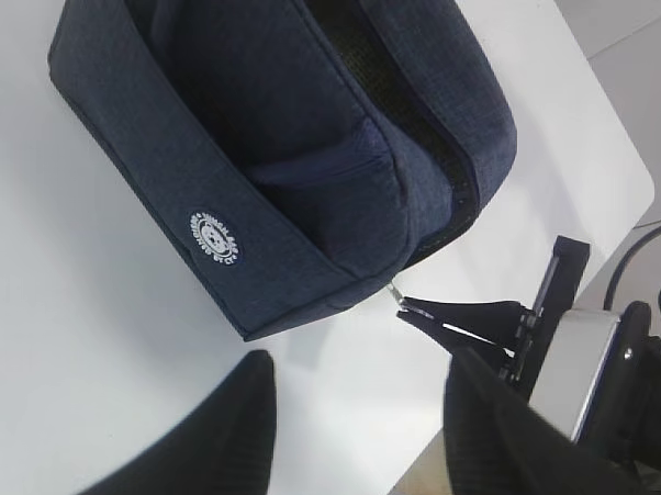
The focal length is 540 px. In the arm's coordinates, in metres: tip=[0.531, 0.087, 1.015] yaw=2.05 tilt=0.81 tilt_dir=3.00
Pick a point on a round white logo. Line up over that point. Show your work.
Round white logo: pixel (213, 238)
Spot straight below the gripper: (138, 393)
Error right in the image ≈ 0.020 m
Error up in the image ≈ 0.086 m
Image right, in the arm's axes = (cos(yaw), sin(yaw)) = (cos(2.05), sin(2.05)) = (-0.461, 0.887)
Image up, in the arm's axes = (-sin(yaw), cos(yaw)) = (-0.887, -0.461)
Move = error right · image right + error up · image up = 0.020 · (-0.461, 0.887) + 0.086 · (-0.887, -0.461) = (-0.086, -0.022) m
Goal = tip + move = (0.531, 0.087) + (-0.086, -0.022) = (0.445, 0.065) m
Distance to move = √((-0.086)² + (-0.022)²) = 0.089 m
Lined up before the move (within 0.02 m)? 0.089 ≥ 0.02, so no
